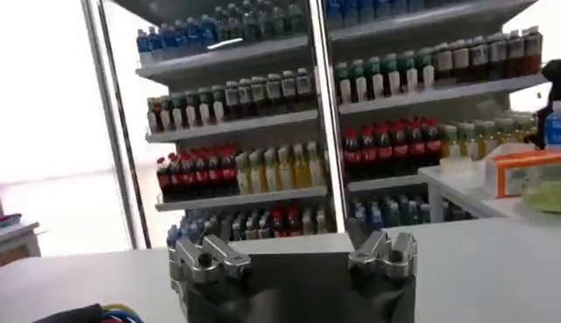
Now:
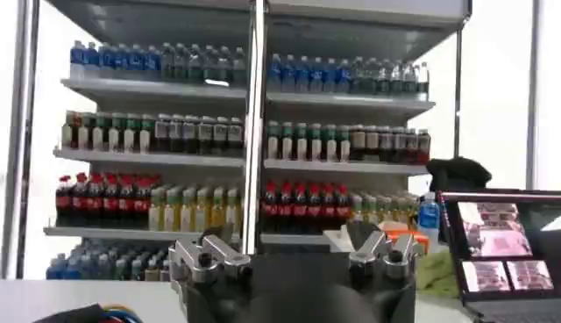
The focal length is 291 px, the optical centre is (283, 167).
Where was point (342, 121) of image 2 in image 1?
[422, 44]
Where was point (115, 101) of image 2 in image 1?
[185, 79]
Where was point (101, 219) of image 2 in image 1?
[198, 191]
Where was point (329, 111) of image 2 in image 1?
[403, 36]
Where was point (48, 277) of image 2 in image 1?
[169, 245]
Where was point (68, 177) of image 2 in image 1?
[163, 159]
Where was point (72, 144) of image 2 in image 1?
[158, 128]
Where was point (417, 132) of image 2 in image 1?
[521, 33]
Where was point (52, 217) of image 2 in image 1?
[159, 195]
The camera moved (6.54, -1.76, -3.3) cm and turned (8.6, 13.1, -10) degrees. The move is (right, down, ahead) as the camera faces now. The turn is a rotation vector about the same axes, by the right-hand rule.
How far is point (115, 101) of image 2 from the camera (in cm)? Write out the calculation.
In image 1: (185, 79)
Lens distortion: small
Without the rotation = (185, 79) rotated by (-8.6, -13.1, 10) degrees = (124, 96)
Disparity in x = 124 − 115 = 9 px, too small to triangulate
Depth by eye ≈ 164.3 cm
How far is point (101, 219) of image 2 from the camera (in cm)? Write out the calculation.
In image 1: (198, 191)
Lens distortion: small
Without the rotation = (198, 191) rotated by (-8.6, -13.1, 10) degrees = (109, 217)
Disparity in x = 109 − 101 = 8 px, too small to triangulate
Depth by eye ≈ 137.0 cm
